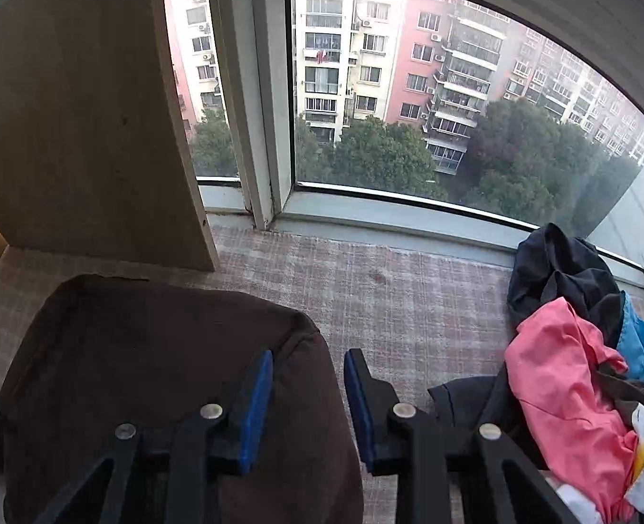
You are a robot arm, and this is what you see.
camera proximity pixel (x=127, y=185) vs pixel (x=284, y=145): pixel (x=127, y=185)
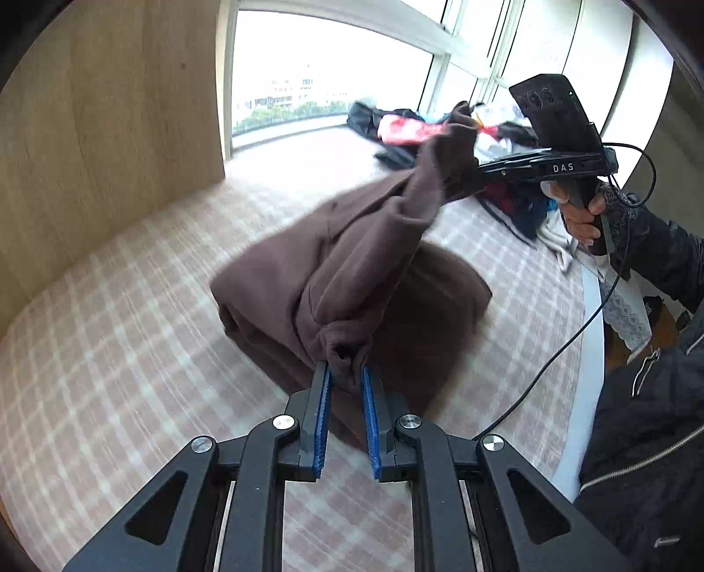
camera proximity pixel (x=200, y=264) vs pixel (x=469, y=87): pixel (x=200, y=264)
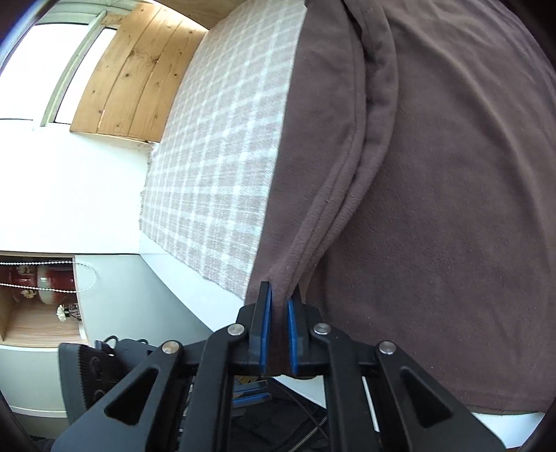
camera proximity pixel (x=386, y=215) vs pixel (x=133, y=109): pixel (x=386, y=215)
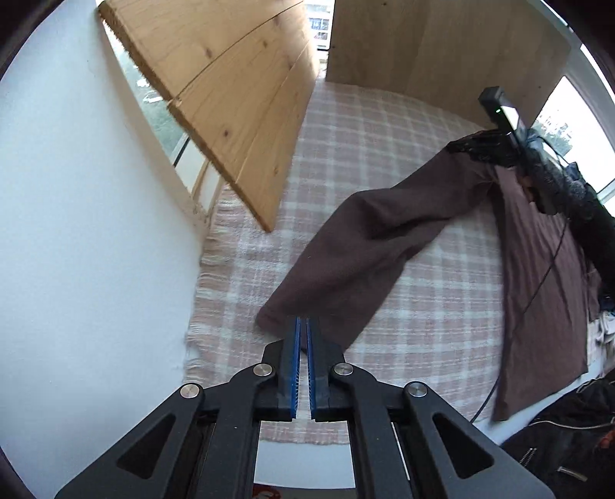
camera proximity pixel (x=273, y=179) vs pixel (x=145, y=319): pixel (x=145, y=319)
